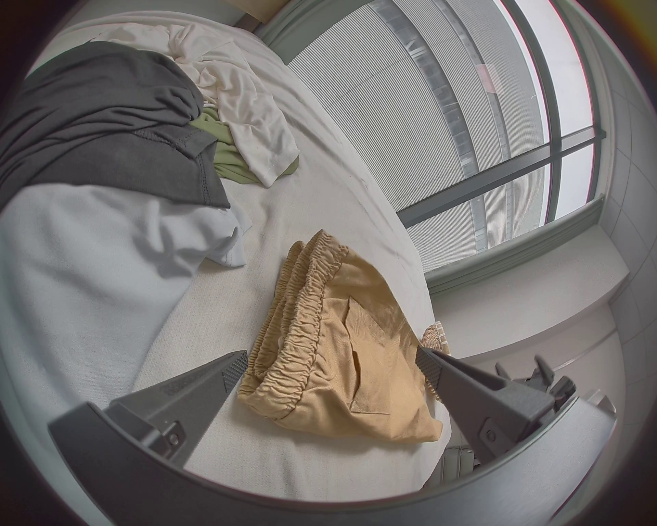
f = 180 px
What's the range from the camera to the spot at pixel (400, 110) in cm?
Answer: Approx. 80.7 centimeters.
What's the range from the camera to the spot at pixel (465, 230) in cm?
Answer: Approx. 134.9 centimeters.
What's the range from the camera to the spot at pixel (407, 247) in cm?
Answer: Approx. 95.3 centimeters.
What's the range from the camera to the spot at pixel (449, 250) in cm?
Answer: Approx. 153.8 centimeters.
